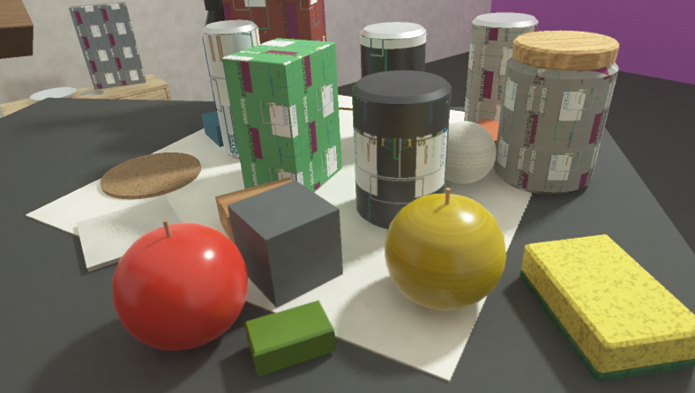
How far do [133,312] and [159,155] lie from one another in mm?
306

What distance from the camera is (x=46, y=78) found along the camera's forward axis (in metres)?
2.391

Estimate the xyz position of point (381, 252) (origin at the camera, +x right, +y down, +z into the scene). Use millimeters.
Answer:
(26, 42, 355)

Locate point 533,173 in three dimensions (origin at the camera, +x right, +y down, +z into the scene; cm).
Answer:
(15.9, -2.0, 40.7)

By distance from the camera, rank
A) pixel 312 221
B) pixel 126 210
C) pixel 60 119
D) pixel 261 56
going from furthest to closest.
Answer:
1. pixel 60 119
2. pixel 126 210
3. pixel 261 56
4. pixel 312 221

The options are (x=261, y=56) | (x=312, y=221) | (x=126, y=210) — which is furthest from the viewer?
(x=126, y=210)

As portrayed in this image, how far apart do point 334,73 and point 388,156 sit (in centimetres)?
12.3

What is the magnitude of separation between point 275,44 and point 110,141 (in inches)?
11.01

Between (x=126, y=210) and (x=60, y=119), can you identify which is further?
(x=60, y=119)

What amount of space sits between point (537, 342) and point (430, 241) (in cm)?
8.8

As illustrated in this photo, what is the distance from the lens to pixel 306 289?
1.044 ft

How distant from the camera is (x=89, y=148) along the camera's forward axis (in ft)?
1.836

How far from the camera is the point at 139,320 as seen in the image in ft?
0.812

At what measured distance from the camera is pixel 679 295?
0.304m

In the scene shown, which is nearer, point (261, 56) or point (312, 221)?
point (312, 221)

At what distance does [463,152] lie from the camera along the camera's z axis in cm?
40.7

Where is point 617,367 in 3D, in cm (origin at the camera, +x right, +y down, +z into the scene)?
(14.0, 8.8, 24.5)

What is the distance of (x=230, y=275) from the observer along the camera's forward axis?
26.4 cm

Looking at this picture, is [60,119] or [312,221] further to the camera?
[60,119]

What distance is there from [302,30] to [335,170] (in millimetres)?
160

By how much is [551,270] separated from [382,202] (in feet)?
0.430

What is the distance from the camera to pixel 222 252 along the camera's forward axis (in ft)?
0.876

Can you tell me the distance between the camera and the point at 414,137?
1.104 ft
